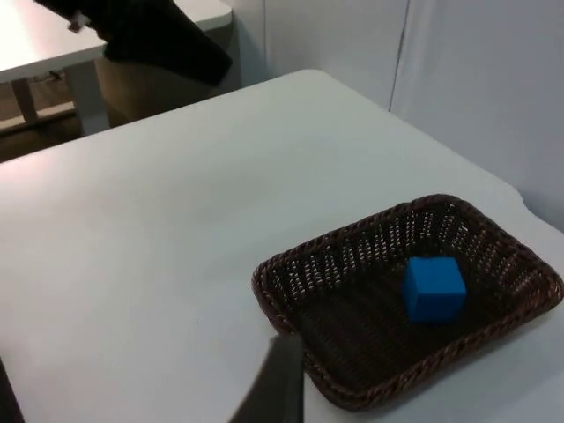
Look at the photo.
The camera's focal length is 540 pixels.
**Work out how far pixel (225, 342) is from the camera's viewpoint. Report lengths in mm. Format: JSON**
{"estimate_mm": 579}

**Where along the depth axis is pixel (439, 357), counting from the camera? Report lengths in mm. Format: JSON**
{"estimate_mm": 495}

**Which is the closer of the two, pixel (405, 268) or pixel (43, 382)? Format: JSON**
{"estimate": "pixel (43, 382)"}

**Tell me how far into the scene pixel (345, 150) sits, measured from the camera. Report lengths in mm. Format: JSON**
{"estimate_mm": 856}

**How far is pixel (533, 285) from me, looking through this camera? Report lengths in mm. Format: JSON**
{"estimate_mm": 585}

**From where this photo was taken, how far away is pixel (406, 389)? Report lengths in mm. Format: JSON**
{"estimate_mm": 478}

